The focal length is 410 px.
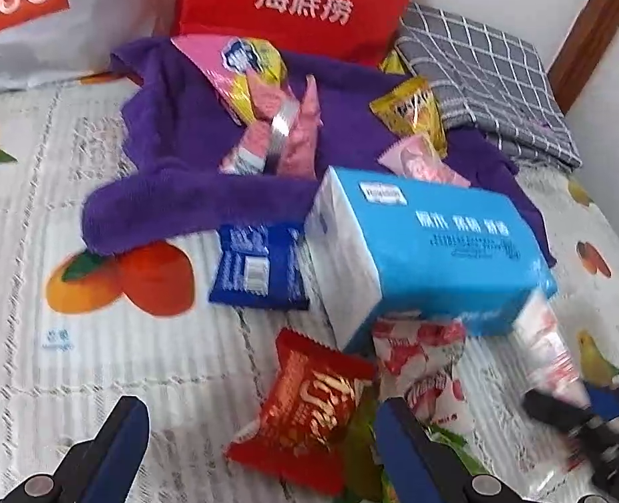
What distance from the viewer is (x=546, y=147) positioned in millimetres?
476

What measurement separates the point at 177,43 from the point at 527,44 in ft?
1.925

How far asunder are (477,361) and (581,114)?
68.6 cm

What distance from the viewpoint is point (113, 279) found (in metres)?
0.201

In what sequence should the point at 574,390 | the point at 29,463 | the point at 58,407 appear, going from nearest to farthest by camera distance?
the point at 29,463 → the point at 58,407 → the point at 574,390

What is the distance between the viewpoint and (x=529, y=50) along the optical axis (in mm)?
567

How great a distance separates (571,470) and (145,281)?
0.308 meters

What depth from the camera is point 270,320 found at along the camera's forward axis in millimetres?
219

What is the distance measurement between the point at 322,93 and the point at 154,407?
1.109 feet

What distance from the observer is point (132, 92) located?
1.040ft

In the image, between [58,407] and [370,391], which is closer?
[58,407]

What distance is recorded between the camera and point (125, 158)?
0.261m

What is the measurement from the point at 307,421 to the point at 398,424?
0.078 m

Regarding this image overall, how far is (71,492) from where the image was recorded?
6.1cm

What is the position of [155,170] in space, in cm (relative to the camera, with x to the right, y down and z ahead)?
(-8.2, -4.5, 20.8)

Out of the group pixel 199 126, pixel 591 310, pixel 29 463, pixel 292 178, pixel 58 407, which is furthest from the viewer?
pixel 591 310

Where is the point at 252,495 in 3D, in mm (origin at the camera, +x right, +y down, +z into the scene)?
(-23, 106, 155)

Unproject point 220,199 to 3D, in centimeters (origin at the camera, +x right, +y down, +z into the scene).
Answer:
(-5.0, -3.0, 23.0)

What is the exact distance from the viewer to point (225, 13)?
1.104 ft

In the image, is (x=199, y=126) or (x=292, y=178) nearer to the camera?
(x=292, y=178)

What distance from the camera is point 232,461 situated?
16.3 cm

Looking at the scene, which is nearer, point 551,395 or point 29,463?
point 29,463

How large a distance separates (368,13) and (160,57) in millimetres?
214
